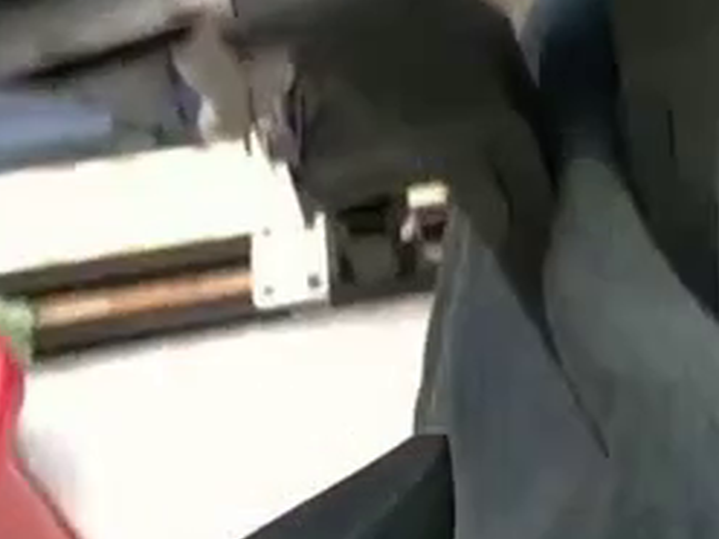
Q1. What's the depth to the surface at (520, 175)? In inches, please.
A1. 5.0 in.

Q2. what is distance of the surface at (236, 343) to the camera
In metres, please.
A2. 0.674 m.

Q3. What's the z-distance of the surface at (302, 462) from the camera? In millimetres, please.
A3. 600 mm.

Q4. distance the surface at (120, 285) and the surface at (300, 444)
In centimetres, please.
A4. 19.0 cm.

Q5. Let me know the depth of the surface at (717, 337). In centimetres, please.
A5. 11.0 cm.

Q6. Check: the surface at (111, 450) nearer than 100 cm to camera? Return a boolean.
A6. True

